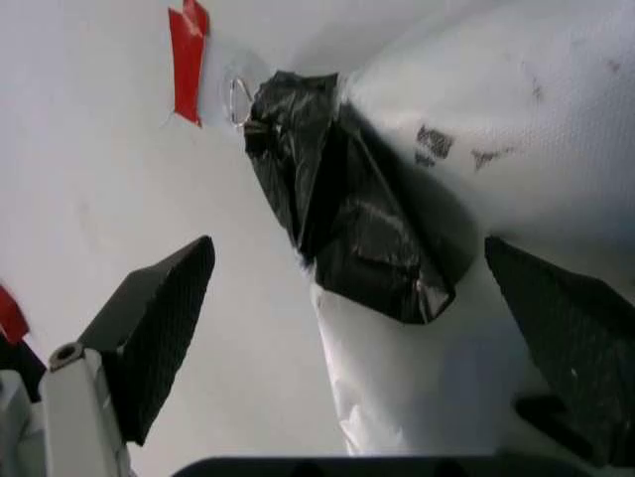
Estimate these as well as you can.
The surface at [68, 40] lies at roughly 267 mm from the camera.
Seen from the camera, the surface at [338, 136] lies at a depth of 131 mm.
Depth comparison of the surface at [305, 208] and the surface at [26, 34]: the farther is the surface at [26, 34].
The camera sees the surface at [167, 95] at a depth of 224 mm.
The camera is separated from the surface at [181, 127] by 229 mm.
The surface at [214, 232] has a depth from the camera of 254 mm.
The actual distance between the surface at [305, 208] and the surface at [338, 136] is close to 29 mm.
